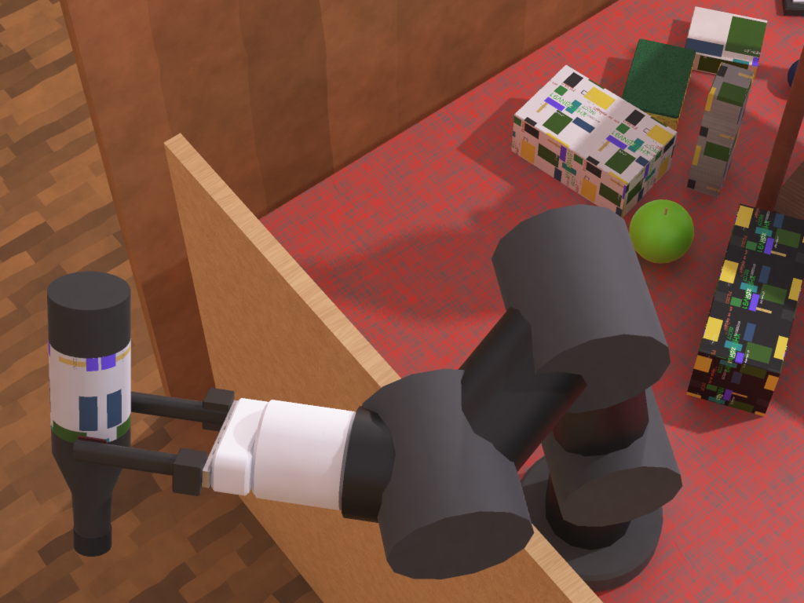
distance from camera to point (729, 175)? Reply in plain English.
Roughly 1.80 m from the viewpoint.
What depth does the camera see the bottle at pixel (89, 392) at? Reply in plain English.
It's roughly 1.16 m from the lens.
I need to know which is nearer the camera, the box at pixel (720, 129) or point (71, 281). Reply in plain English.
Point (71, 281) is closest.
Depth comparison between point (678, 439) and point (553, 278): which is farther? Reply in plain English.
It would be point (678, 439).
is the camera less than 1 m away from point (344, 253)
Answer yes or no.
No
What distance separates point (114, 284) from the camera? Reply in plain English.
Somewhere near 1.17 m.
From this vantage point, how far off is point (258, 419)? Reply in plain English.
Its depth is about 1.21 m.
